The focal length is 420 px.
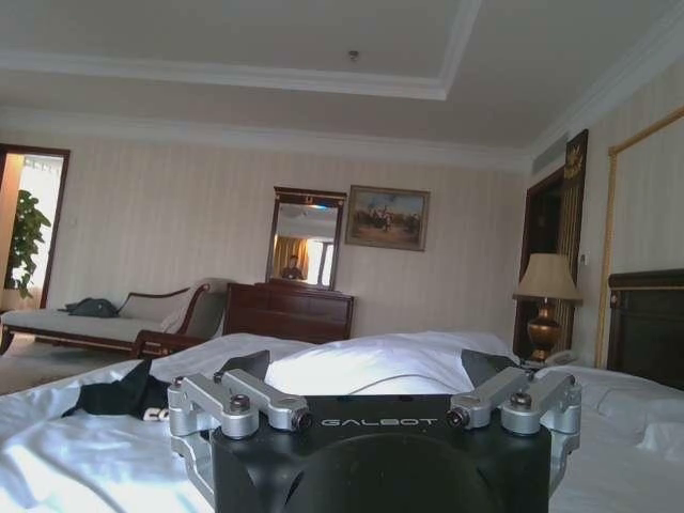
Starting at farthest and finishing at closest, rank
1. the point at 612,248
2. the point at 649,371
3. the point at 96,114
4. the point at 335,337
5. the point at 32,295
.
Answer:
the point at 32,295
the point at 96,114
the point at 335,337
the point at 612,248
the point at 649,371

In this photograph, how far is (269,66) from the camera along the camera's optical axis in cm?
317.2

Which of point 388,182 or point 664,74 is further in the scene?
point 388,182

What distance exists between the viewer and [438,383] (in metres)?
0.664

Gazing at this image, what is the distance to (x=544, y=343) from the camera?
264.6 centimetres

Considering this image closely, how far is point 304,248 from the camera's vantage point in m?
4.053

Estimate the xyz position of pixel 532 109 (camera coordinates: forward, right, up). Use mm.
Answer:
(3163, 1431, 1145)

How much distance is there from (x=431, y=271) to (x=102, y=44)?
3241mm

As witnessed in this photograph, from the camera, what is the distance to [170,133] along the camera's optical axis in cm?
423.9

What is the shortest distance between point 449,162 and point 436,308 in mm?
1395

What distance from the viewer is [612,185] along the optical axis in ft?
8.078

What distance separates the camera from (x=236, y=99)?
354.4cm

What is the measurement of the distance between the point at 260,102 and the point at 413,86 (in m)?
1.286

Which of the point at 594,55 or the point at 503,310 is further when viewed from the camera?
the point at 503,310

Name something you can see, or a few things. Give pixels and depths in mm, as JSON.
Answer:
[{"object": "clothes", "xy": [119, 398], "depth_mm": 883}]

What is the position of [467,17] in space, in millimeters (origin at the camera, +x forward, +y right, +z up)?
(2283, 678, 1329)

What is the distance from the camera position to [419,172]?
405.3cm

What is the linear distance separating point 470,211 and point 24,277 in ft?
17.032
